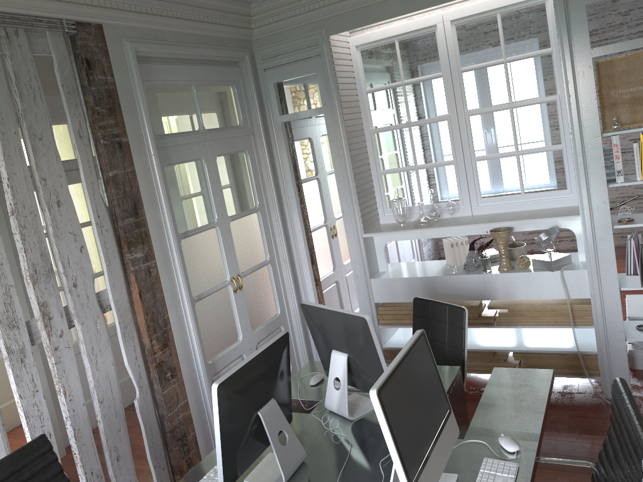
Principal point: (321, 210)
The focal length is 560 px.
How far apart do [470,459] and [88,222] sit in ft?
12.2

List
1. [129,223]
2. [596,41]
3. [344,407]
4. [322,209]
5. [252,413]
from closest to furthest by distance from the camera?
[252,413] → [344,407] → [129,223] → [322,209] → [596,41]

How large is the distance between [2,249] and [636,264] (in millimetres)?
3609

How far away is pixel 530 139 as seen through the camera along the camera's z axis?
150 inches

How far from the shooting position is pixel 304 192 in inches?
191

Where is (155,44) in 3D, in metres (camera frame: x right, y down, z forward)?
(-0.99, -0.99, 3.31)

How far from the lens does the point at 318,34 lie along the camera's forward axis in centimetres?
396

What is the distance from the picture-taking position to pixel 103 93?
117 inches

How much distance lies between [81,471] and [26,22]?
2154 millimetres

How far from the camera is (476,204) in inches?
159

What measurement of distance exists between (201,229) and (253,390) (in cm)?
173

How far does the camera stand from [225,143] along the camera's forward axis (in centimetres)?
391

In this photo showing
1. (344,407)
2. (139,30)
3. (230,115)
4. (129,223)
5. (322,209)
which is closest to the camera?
(344,407)

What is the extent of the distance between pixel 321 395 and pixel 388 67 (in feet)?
8.19

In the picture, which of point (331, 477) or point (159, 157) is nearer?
point (331, 477)

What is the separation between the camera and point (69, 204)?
9.09ft

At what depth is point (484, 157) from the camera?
3.95 m

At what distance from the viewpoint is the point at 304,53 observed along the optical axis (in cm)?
404

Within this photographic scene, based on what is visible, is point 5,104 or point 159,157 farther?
point 159,157

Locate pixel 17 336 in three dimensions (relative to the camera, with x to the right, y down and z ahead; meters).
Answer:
(-1.35, 0.56, 2.47)

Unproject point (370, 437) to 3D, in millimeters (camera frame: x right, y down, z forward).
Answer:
(199, 933, 2275)

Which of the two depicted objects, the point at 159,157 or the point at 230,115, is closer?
the point at 159,157

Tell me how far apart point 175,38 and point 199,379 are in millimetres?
2122
